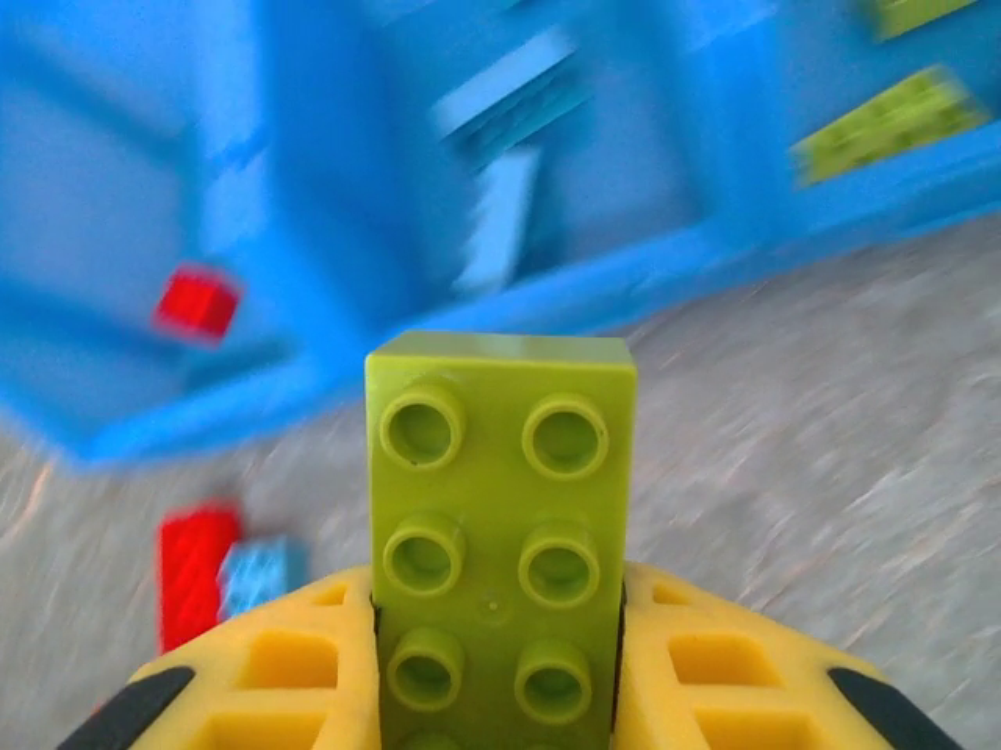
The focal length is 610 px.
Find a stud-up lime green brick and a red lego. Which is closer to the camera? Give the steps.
Stud-up lime green brick: at (502, 433), depth ≈ 7.3 cm
Red lego: at (199, 300), depth ≈ 31.9 cm
Depths: 7.3 < 31.9
Closer to the camera: stud-up lime green brick
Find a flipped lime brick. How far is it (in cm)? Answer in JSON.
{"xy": [929, 108], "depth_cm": 22.5}
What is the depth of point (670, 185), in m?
0.265
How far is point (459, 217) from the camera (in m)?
0.298
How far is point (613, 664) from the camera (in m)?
0.064
